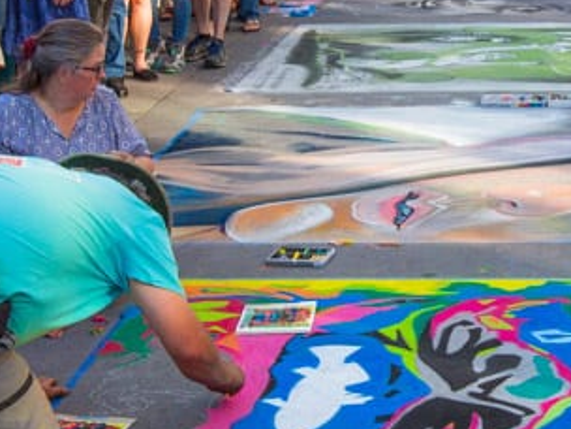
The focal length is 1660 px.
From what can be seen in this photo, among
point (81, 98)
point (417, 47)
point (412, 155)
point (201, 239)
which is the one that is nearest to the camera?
point (81, 98)

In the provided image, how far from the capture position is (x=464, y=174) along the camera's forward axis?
24.9 ft

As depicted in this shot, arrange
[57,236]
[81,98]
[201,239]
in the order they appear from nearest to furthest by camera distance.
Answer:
[57,236] → [81,98] → [201,239]

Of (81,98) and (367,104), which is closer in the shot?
(81,98)

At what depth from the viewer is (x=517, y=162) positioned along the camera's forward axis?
305 inches

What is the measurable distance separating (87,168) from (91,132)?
65cm

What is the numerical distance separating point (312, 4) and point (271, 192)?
19.0 ft

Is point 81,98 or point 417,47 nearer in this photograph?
point 81,98

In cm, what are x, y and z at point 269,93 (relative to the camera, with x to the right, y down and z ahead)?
(-9, -69, 958)

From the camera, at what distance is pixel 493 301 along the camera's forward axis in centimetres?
580

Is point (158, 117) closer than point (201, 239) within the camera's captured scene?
No

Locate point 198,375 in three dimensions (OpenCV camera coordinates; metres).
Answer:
(-0.23, 0.44, 4.61)

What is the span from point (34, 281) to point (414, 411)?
1.28 metres

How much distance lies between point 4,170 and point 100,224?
0.27 metres

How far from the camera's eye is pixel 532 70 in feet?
33.1

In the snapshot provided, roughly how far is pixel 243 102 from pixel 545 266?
3459mm

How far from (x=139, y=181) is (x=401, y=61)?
20.2ft

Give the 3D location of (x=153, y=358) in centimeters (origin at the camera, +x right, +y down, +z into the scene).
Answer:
(-42, 46, 540)

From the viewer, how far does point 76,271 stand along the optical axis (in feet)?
13.7

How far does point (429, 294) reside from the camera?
590 cm

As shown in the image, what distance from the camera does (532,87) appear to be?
953 cm

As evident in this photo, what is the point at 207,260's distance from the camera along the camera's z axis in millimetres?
6450

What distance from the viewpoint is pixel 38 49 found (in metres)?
5.00
